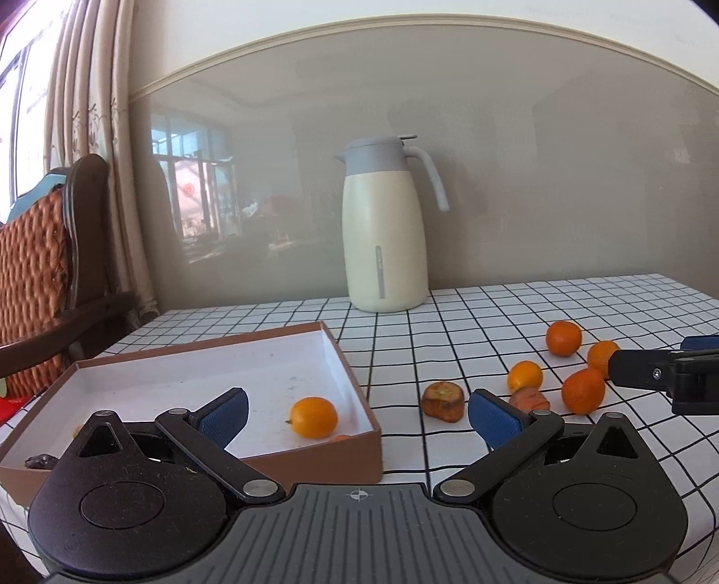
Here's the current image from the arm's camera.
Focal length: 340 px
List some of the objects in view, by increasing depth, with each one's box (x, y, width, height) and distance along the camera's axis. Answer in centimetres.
1. orange fruit: [561, 368, 44, 47], 21.5 cm
2. brown round pastry: [509, 387, 42, 26], 22.3 cm
3. orange fruit: [288, 397, 50, 42], 23.6 cm
4. brown round pastry: [422, 381, 43, 42], 24.8 cm
5. orange fruit: [587, 341, 33, 39], 25.9 cm
6. orange fruit: [507, 361, 36, 33], 26.0 cm
7. orange fruit: [546, 321, 36, 36], 30.5 cm
8. cream thermal jug: [337, 136, 112, 176], 48.6 cm

